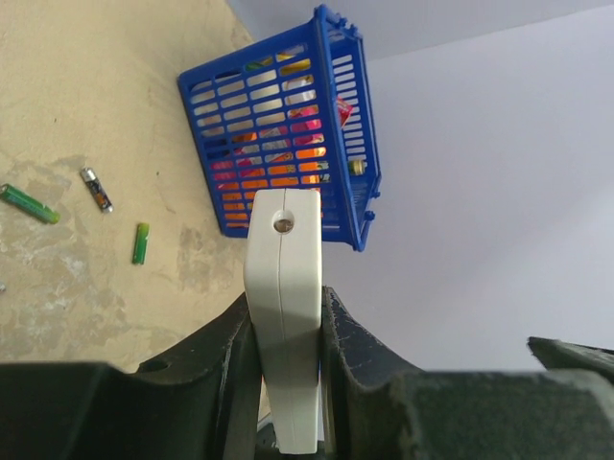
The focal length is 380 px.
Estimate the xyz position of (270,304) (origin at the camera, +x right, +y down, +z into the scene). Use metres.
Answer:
(-0.011, 0.019, 0.098)

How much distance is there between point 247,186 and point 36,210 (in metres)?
0.259

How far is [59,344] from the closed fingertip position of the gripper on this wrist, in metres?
0.251

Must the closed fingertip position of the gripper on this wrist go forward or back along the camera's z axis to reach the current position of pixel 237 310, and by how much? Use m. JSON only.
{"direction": "back", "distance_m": 0.036}

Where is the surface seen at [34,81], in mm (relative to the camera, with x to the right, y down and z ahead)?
(-222, -120, 294)

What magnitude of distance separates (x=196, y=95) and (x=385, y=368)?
477 millimetres

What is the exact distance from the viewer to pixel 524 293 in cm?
72.0

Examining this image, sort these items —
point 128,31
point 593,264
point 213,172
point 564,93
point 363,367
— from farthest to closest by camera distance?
point 564,93, point 593,264, point 213,172, point 128,31, point 363,367

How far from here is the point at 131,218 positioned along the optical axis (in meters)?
0.381

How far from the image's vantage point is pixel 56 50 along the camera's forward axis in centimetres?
31.4

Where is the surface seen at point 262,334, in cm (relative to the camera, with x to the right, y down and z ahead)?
(-1.5, 3.0, 10.8)

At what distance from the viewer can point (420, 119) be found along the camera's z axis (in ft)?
2.718

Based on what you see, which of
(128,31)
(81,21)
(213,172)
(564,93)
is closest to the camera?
(81,21)

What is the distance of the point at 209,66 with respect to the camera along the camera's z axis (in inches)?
17.77

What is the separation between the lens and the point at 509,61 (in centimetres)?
78.8

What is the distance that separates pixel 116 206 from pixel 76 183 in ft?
0.152

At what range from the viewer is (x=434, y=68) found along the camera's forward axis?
836mm

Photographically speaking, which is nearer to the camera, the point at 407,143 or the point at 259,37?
the point at 259,37

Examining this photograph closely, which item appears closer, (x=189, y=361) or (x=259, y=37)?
(x=189, y=361)

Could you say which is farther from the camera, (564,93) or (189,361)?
(564,93)

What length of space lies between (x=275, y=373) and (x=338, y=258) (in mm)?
716

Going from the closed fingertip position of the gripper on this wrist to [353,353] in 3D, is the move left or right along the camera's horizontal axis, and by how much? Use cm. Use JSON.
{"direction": "right", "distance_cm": 1.7}

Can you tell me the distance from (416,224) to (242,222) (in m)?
0.420

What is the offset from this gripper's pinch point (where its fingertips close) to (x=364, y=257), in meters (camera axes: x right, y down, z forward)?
(0.120, 0.029, 0.673)

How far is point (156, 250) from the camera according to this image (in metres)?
0.414

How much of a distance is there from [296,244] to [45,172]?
0.294 m

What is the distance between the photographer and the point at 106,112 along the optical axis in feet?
1.185
